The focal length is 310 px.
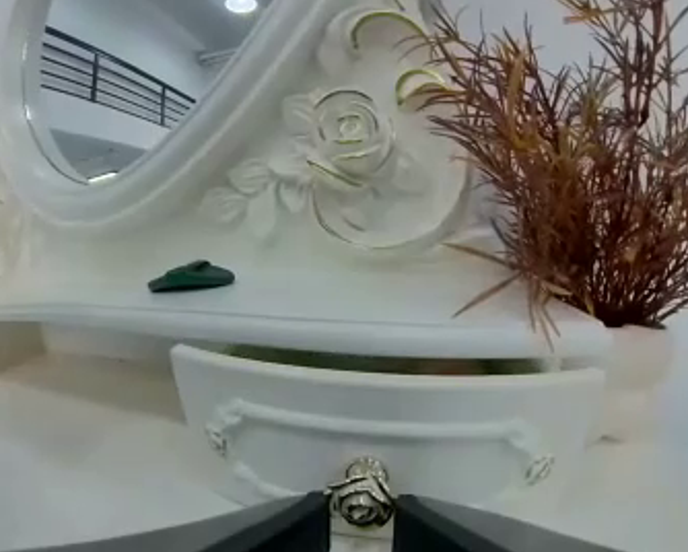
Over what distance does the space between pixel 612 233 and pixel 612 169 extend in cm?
3.1

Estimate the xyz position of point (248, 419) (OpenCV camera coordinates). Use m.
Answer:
(-0.038, 0.054, 0.110)

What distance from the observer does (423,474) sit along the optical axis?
0.10 metres

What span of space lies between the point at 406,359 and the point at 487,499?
65mm

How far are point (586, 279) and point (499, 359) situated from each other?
8.2 centimetres

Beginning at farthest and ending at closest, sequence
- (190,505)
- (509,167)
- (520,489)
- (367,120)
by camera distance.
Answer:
1. (367,120)
2. (509,167)
3. (190,505)
4. (520,489)

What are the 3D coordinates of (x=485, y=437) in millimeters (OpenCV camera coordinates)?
(50, 56, 93)

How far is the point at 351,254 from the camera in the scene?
232 millimetres

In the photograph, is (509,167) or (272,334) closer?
(272,334)

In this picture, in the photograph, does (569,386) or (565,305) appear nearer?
(569,386)

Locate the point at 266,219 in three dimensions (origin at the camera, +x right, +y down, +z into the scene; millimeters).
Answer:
(-60, -45, 247)

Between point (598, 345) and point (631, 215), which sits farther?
point (631, 215)

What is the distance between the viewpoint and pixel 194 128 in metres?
0.23

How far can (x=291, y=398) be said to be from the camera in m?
0.11

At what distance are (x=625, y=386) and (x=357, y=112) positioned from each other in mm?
242

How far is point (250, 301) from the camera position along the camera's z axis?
0.475ft

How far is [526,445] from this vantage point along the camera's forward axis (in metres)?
0.09

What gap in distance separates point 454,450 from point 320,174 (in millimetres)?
190

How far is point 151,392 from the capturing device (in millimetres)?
223

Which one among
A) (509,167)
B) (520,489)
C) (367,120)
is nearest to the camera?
(520,489)

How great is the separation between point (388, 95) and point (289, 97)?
2.83 inches

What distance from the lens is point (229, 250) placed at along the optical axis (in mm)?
258

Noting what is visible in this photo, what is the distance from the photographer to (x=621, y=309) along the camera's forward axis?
13.3 centimetres
